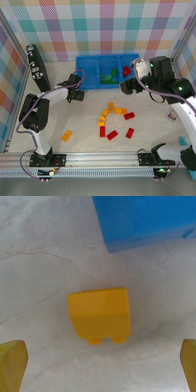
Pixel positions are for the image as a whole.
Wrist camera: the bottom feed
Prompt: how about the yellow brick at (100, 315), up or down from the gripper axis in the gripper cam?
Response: up

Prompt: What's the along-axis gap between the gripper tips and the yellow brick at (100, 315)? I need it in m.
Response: 0.013

